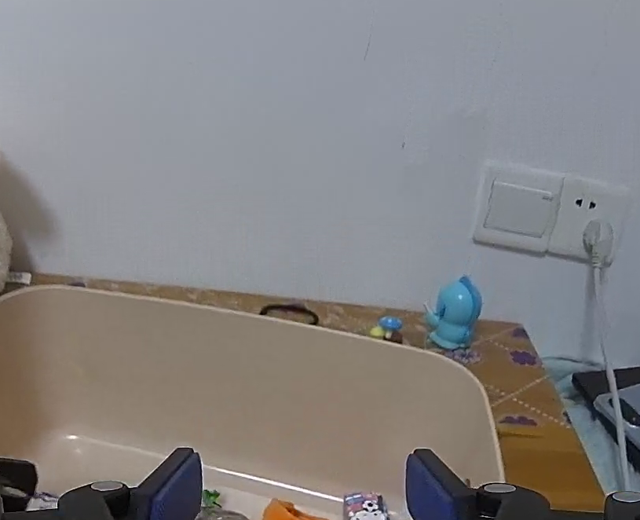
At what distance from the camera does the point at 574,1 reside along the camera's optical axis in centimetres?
52.5

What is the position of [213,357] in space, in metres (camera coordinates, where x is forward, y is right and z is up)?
(0.353, -0.066, -0.059)

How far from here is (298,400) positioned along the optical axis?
349 millimetres

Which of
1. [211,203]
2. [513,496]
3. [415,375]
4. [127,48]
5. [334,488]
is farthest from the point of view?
[211,203]

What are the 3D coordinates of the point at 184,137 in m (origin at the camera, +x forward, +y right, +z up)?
(0.593, -0.140, 0.130)

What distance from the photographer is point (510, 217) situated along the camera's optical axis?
611mm

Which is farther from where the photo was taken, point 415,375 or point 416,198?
point 416,198

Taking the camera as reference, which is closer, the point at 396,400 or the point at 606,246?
the point at 396,400

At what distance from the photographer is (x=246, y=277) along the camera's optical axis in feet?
2.132

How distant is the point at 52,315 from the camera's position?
35.6 cm

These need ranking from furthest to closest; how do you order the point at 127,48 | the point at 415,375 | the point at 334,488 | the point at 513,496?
the point at 127,48, the point at 334,488, the point at 415,375, the point at 513,496

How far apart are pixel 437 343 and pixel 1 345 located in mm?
410

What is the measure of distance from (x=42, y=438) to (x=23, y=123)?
14.95 inches

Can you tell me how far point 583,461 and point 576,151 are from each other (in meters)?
0.330

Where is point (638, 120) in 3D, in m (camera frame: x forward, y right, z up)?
(0.567, 0.349, 0.162)

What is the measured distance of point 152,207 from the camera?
62.3cm

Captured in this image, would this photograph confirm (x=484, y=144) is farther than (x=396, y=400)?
Yes

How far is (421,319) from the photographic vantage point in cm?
63.7

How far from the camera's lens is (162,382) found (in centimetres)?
36.4

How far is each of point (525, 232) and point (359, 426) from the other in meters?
0.364

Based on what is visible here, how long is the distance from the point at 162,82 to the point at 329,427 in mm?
400

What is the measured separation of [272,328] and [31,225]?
435 mm

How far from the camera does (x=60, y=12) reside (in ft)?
1.771
